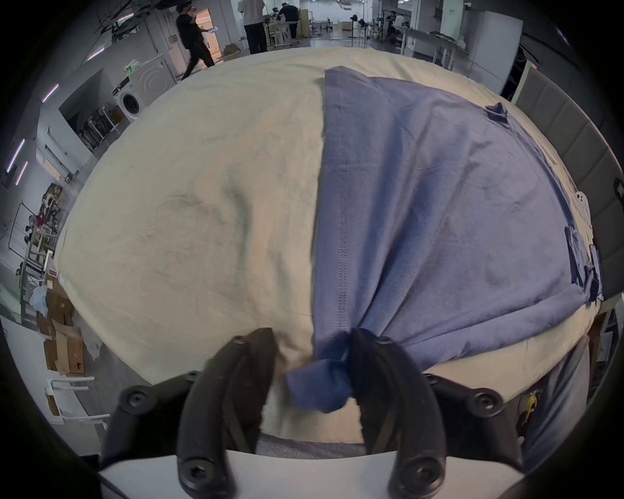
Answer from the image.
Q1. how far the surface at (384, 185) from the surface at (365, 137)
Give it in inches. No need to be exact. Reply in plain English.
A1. Somewhere around 3 inches.

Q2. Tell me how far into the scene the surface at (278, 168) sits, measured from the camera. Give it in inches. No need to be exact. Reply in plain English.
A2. Approximately 6 inches.

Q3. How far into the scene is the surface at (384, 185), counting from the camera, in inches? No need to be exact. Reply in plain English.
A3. That's 6 inches.

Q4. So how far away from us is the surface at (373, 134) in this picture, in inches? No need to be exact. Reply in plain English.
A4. Its depth is about 7 inches.

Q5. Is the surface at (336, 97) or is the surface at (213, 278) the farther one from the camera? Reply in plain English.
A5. The surface at (336, 97) is deeper.

